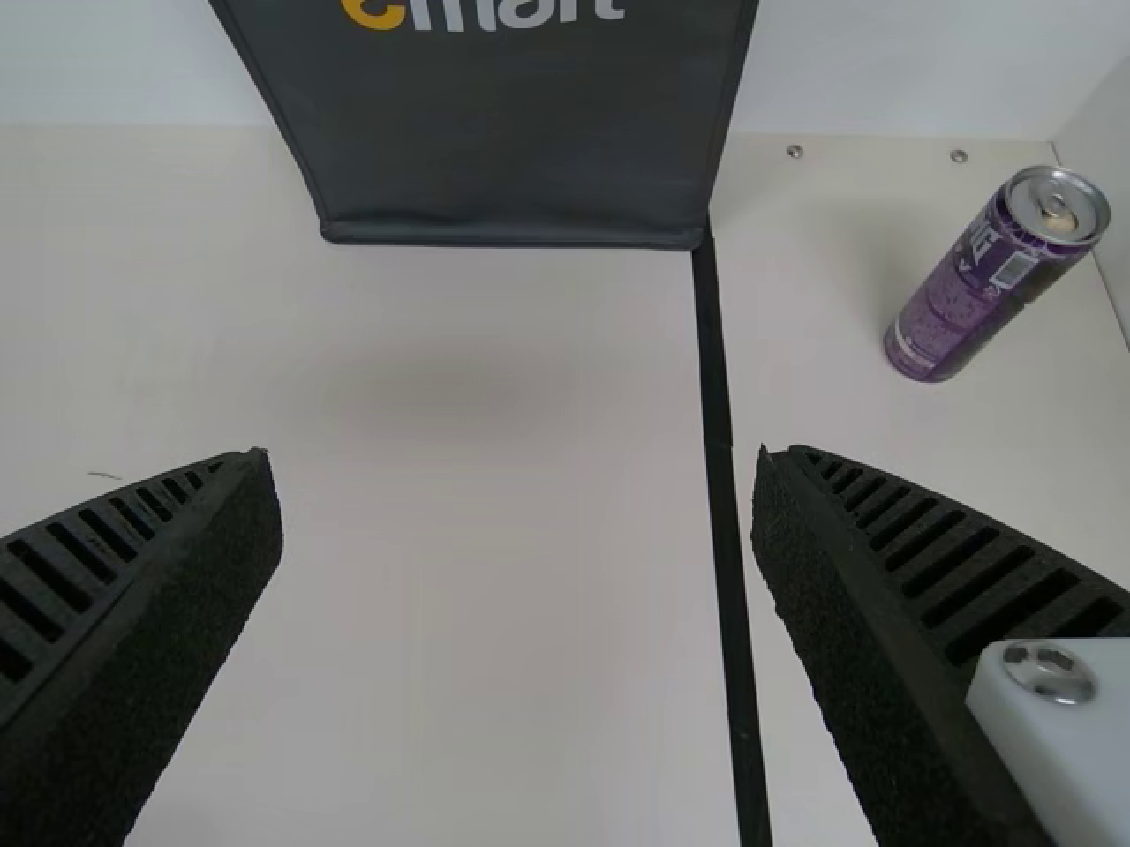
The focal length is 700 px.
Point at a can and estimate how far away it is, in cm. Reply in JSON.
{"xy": [963, 306], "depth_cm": 42.1}
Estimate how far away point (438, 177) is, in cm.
48.8
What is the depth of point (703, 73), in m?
0.409
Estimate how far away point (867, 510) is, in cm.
9.3
